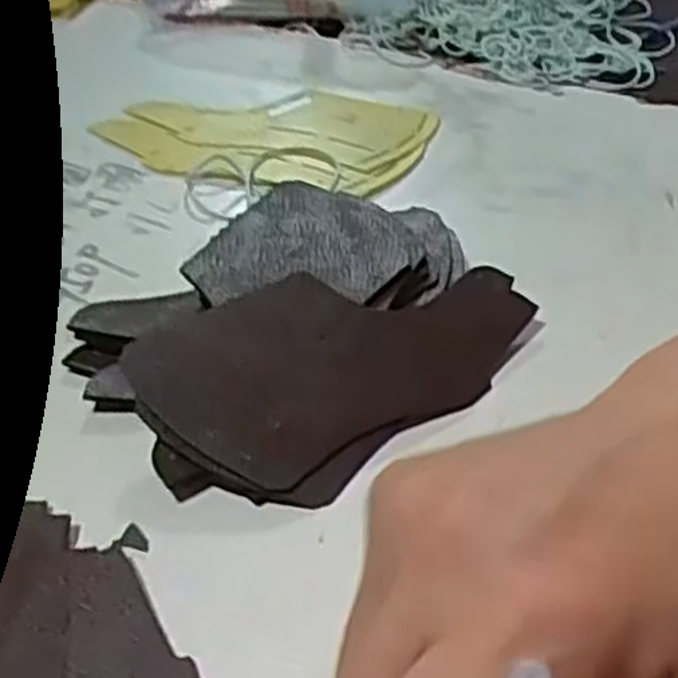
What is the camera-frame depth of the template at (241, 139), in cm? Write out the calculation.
Opposite edges: (88, 128), (430, 142)
Physical span across the view: about 17.0 cm
Span in pixels = sqrt((430 - 88)^2 + (142 - 128)^2) = 342 px
Focal length: about 910 px
Distance from the camera = focal length * physical span / span in pixels = 910 * 17.0 / 342 = 45.2 cm
